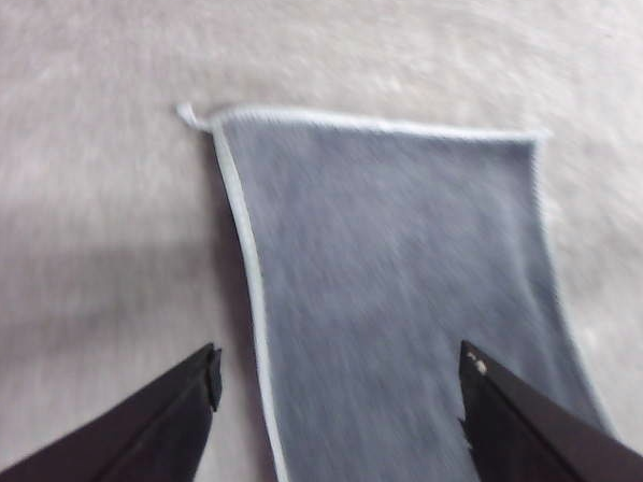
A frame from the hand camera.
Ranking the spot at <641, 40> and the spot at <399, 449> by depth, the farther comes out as the spot at <641, 40>.
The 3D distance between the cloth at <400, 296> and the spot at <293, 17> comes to 15.5 centimeters.
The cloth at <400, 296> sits 25.0 centimeters from the camera.
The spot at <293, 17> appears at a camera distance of 25.6 centimeters.
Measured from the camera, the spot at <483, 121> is 32.9 centimeters away.
